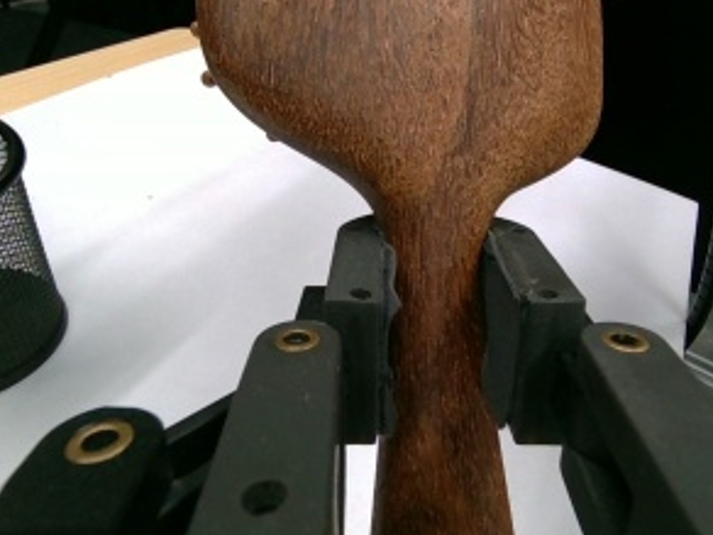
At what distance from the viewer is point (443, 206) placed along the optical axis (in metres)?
0.09

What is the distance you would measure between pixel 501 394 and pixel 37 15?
4.171 ft

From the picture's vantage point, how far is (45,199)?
1.145 feet

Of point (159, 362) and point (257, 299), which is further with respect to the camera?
point (257, 299)

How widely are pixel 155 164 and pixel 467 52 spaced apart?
34.7 cm

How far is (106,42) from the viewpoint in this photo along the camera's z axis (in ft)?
3.05

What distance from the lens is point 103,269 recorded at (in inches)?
12.23

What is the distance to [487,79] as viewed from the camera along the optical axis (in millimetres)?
86

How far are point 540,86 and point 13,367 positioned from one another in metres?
0.26

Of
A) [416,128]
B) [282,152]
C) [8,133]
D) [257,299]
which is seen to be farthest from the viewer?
[282,152]

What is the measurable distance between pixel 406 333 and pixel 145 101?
436 millimetres

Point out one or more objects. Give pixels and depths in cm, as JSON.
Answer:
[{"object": "wooden hairbrush", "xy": [418, 125], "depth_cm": 8.5}]

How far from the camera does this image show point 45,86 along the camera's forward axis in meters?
0.49

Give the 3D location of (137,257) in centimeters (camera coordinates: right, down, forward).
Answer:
(-12.8, -0.6, 32.1)

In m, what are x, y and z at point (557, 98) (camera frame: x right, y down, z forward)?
(0.036, -0.030, 0.090)

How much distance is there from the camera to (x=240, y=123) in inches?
17.67

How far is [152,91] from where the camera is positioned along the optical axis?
0.47 meters

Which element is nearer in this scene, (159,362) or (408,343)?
(408,343)
